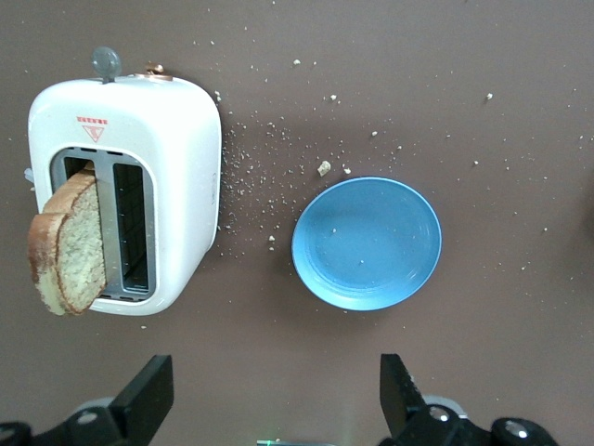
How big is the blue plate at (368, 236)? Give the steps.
Physical size ~ 19.5 cm
Edges: (292, 243), (441, 243)
Apparent size = 441 - 292 = 149 px
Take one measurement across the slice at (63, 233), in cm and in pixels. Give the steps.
Physical size ~ 10.0 cm
Edges: (59, 188), (71, 313)
Apparent size = sqrt((71 - 59)**2 + (313 - 188)**2) = 126 px
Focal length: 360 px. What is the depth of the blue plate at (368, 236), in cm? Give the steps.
Depth = focal length * physical size / apparent size = 360 * 19.5 / 149 = 47.1 cm
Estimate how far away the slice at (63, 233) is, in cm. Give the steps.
Depth = focal length * physical size / apparent size = 360 * 10.0 / 126 = 28.6 cm
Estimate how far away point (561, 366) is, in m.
0.584
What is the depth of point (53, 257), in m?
0.256
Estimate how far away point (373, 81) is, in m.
0.418
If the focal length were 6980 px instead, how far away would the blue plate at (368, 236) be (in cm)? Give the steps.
Depth = focal length * physical size / apparent size = 6980 * 19.5 / 149 = 913.5 cm
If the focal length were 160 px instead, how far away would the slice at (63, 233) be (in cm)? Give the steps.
Depth = focal length * physical size / apparent size = 160 * 10.0 / 126 = 12.7 cm
